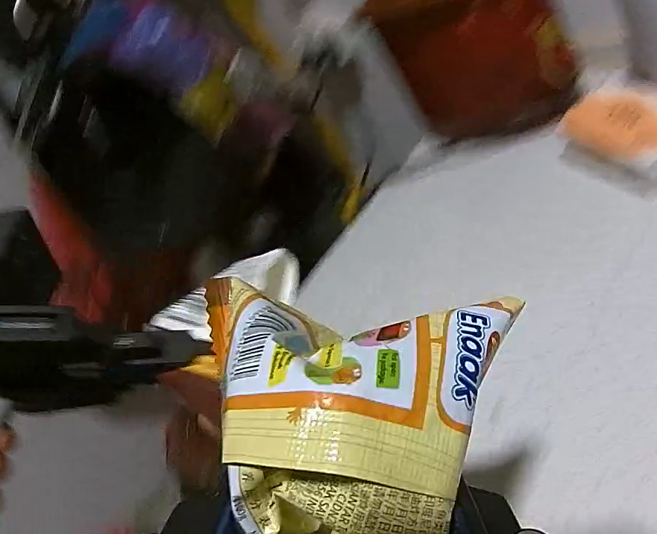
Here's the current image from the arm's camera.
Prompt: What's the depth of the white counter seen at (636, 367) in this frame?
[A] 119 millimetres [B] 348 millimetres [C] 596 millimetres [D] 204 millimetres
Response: D

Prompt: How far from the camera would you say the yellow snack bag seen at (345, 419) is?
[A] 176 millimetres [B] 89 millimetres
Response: B

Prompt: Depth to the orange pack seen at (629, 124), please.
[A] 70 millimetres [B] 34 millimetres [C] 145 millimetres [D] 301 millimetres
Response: D

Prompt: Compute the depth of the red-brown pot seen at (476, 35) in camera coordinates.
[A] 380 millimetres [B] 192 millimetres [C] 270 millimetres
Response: A

